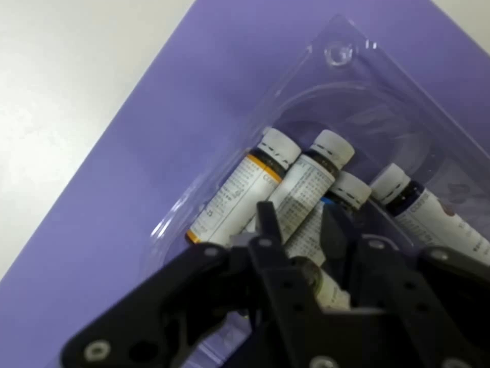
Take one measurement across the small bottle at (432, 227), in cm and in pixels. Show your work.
Physical size ≈ 2.4 cm
Edge pixels: (421, 241), (449, 208)
Apparent size = √((449 − 421)² + (241 − 208)²) = 43 px
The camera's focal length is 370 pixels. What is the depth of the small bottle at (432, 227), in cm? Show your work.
Depth = focal length × physical size ÷ apparent size = 370 × 2.4 ÷ 43 = 20.7 cm
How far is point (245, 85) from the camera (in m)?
0.214
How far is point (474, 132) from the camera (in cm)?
23.6
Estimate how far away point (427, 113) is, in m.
0.230
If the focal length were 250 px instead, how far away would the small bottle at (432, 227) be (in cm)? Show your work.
Depth = focal length × physical size ÷ apparent size = 250 × 2.4 ÷ 43 = 14.0 cm
